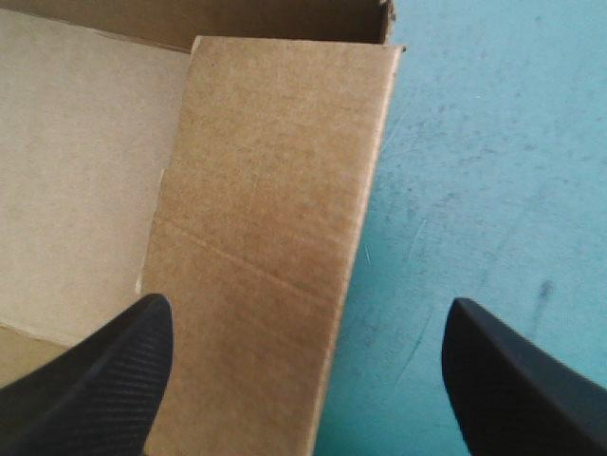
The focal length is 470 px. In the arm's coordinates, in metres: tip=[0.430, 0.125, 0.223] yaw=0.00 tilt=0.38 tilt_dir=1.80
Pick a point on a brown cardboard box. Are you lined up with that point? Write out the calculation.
Brown cardboard box: at (258, 204)
Spot straight below the gripper: (312, 314)
Offset right in the image ≈ -0.021 m
Offset up in the image ≈ 0.033 m
Image right, in the arm's axes = (cos(yaw), sin(yaw)) = (cos(0.00), sin(0.00)) = (1.000, 0.000)
Image up, in the arm's axes = (-sin(yaw), cos(yaw)) = (0.000, 1.000)
Move = offset right * image right + offset up * image up = -0.021 * (1.000, 0.000) + 0.033 * (0.000, 1.000) = (-0.021, 0.033) m
Goal = tip + move = (0.430, 0.125) + (-0.021, 0.033) = (0.409, 0.158) m
Length of the move = sqrt((-0.021)^2 + 0.033^2) = 0.039 m
Lined up (within 0.02 m)? 0.039 >= 0.02, so no
